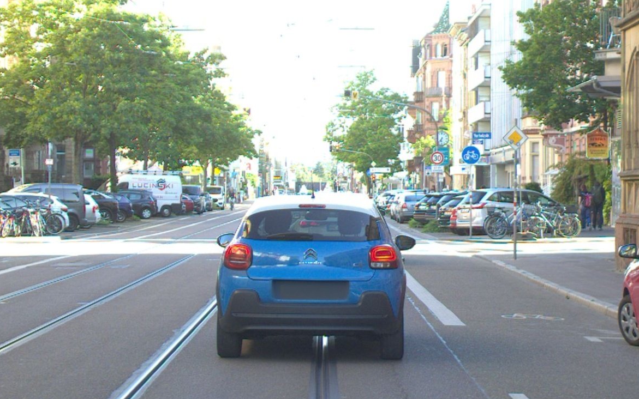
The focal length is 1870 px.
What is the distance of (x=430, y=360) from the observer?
662 inches

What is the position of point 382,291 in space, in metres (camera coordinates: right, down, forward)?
(0.54, 0.78, 16.04)

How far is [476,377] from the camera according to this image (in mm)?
15479

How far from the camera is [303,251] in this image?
16116mm

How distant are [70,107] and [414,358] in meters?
60.6

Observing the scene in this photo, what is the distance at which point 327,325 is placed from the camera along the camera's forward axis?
1599cm

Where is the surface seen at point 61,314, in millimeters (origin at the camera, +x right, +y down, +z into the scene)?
(-3119, 1384, 22686)

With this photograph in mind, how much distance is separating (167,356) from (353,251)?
7.19ft

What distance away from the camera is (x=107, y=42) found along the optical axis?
76.1 meters

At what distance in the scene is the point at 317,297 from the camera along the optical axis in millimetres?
15949

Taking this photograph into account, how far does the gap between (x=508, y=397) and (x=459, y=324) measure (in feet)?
24.2

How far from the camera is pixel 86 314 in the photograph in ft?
74.6

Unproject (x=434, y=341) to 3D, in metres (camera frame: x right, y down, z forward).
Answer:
(1.18, 1.45, 19.15)

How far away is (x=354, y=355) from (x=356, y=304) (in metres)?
1.38

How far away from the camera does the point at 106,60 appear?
7594 cm

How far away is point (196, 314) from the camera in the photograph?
73.6ft
